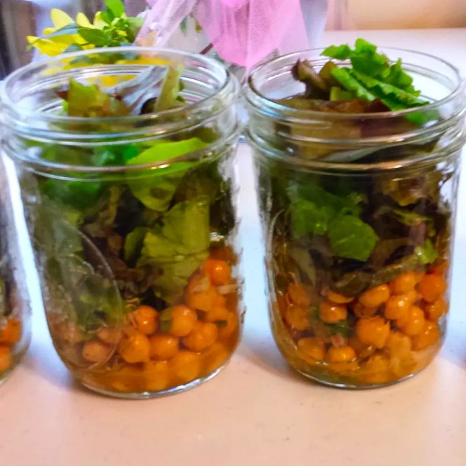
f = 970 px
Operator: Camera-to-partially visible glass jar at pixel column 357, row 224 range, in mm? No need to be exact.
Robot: 353 mm
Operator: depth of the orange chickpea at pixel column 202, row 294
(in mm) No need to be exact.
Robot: 378 mm
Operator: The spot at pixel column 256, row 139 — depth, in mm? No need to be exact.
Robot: 374 mm
